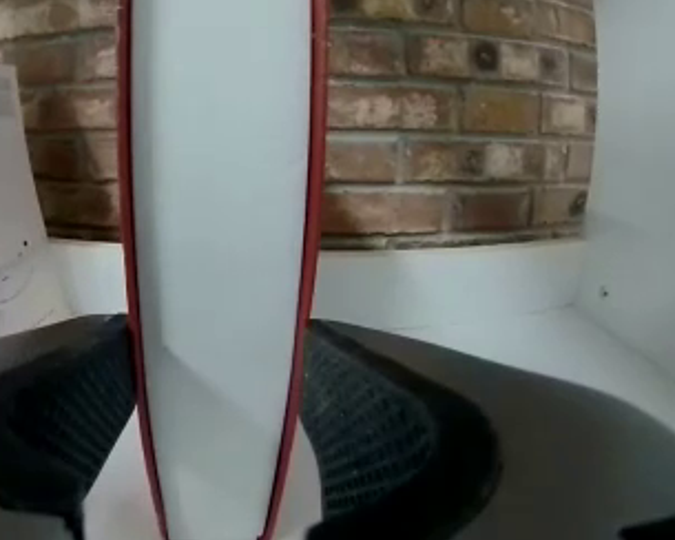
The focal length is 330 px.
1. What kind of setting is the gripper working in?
A white box-like space
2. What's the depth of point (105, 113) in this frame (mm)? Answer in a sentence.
The z-distance from the camera to point (105, 113) is 275 mm.
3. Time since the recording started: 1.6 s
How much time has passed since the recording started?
1.6 seconds have passed since the recording started.
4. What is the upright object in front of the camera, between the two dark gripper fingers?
It is a long, flat, pale panel with red edges.
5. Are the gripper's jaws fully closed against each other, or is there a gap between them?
Open, with a gap between them
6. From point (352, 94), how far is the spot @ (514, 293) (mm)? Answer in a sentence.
The 3D distance between point (352, 94) and the spot @ (514, 293) comes to 286 mm.
